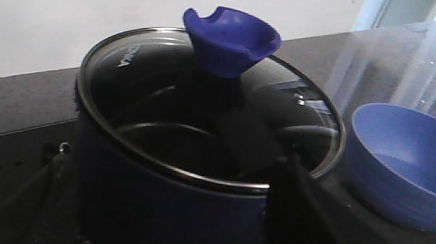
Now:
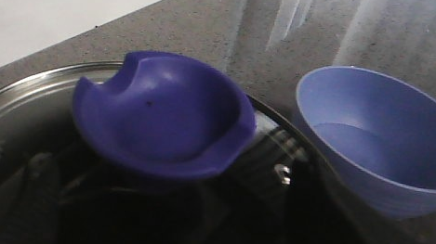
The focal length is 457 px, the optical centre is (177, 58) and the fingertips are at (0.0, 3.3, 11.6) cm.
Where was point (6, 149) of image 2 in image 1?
[142, 48]
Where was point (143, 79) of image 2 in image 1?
[220, 18]
